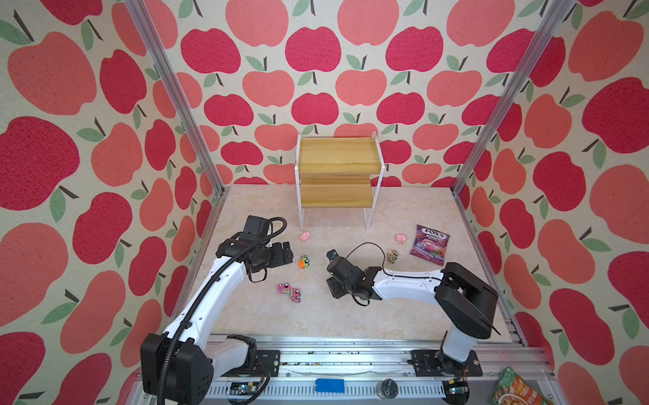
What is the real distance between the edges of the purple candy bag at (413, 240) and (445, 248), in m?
0.12
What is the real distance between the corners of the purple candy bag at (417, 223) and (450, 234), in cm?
13.6
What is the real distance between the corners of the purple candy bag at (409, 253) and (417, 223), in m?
0.15
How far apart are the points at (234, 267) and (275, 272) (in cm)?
44.4
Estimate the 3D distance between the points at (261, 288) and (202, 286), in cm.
45.1
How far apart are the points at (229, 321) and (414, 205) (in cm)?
91.1
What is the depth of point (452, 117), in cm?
99.2
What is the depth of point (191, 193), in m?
1.05
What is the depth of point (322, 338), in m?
0.81
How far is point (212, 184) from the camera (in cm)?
121.8
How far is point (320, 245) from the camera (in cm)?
102.9
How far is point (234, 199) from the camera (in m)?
1.20
